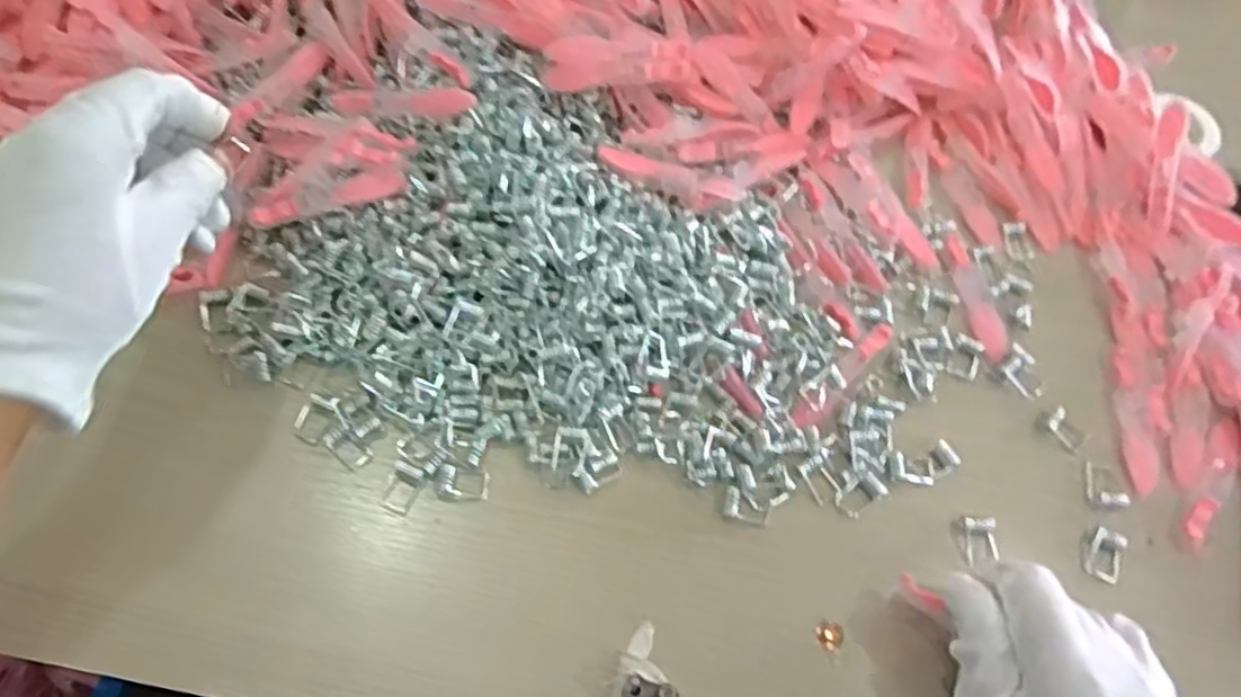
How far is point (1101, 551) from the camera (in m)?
0.349
